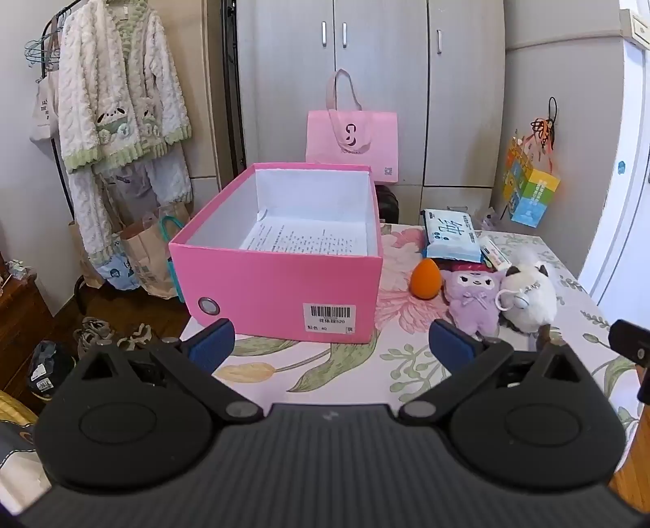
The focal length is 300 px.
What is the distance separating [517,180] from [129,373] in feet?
3.442

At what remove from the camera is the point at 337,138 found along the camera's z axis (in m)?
0.985

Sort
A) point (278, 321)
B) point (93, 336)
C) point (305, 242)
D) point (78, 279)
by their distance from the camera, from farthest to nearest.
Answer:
point (78, 279), point (93, 336), point (305, 242), point (278, 321)

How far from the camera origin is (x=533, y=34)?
0.695 meters

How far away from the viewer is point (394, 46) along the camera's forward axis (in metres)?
0.898

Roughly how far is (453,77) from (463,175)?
1.366 feet

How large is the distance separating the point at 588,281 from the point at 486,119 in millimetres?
748

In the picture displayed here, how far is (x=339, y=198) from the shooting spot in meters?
0.516

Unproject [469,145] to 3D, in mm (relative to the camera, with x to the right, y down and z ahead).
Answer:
(580, -431, 1093)

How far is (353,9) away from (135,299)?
1.629 m

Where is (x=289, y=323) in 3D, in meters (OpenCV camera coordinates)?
(-0.038, 0.073, 0.297)

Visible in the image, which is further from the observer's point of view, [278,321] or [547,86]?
[547,86]

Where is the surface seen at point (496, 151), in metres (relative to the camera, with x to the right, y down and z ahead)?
(0.719, -0.424, 1.102)

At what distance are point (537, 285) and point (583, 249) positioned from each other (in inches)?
23.22

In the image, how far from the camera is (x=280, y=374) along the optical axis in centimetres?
27.1

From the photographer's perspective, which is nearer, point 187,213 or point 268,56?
point 268,56

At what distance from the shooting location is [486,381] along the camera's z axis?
0.224ft

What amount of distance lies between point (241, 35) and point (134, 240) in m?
0.858

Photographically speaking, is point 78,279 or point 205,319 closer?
point 205,319

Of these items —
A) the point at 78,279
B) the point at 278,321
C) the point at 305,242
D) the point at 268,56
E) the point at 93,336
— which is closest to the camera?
the point at 278,321

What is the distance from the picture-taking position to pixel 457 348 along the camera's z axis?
0.349ft

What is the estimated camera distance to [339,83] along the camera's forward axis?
97.4 centimetres

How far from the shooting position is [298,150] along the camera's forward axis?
1102mm
